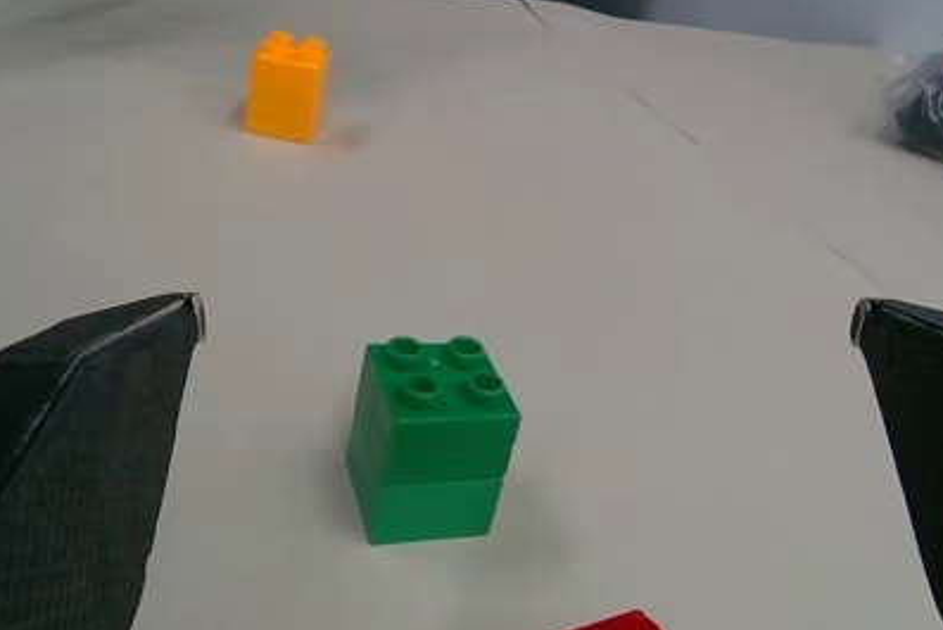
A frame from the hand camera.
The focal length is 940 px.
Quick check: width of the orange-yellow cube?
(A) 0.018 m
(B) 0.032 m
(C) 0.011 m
(B)
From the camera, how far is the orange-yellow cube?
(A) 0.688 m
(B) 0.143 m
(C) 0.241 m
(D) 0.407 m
(D)
